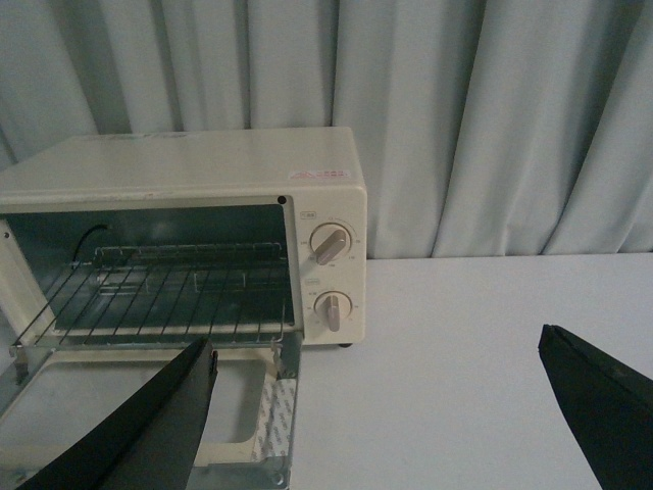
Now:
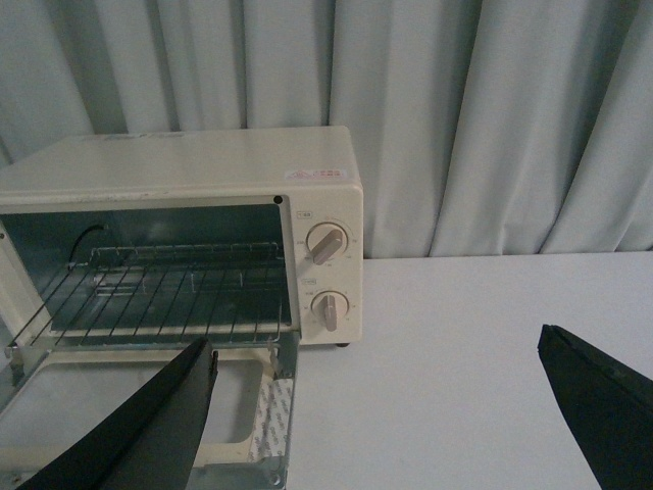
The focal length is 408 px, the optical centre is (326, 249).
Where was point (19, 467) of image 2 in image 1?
[23, 465]
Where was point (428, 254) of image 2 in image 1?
[430, 255]
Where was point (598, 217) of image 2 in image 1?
[601, 219]
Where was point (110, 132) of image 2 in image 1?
[114, 132]
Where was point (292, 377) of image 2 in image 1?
[295, 377]
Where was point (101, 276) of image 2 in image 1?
[104, 275]
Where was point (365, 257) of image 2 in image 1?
[368, 258]
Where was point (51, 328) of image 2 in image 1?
[55, 327]
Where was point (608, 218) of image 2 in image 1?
[611, 220]
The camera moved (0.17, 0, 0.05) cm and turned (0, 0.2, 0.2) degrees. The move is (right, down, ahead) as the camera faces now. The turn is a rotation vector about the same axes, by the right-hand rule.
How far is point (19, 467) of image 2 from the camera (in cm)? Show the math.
Same point in image 1: (23, 465)
Lens distortion: small
Without the rotation = (23, 465) rotated by (0, -0.2, -0.2) degrees = (22, 467)
Disparity in x = 22 - 19 = 3 px, too small to triangulate
Depth by eye ≈ 34.3 cm
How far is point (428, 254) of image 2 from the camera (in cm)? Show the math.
Same point in image 1: (430, 255)
Lens distortion: small
Without the rotation = (430, 255) rotated by (0, -0.2, -0.2) degrees = (429, 255)
Disparity in x = 429 - 428 = 1 px, too small to triangulate
Depth by eye ≈ 61.9 cm
